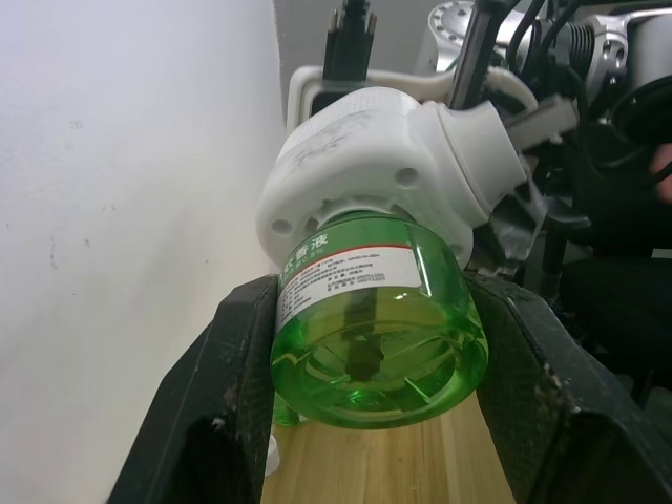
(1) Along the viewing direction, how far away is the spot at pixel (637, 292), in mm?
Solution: About 850 mm from the camera.
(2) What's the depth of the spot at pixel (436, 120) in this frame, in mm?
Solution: I'd say 95 mm.
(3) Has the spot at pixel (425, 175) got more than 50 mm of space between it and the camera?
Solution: Yep
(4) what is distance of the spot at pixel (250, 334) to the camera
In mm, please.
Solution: That's 68 mm.
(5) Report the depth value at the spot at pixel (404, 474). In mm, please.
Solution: Its depth is about 299 mm.
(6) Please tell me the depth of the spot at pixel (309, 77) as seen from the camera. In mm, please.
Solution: Estimated at 164 mm.
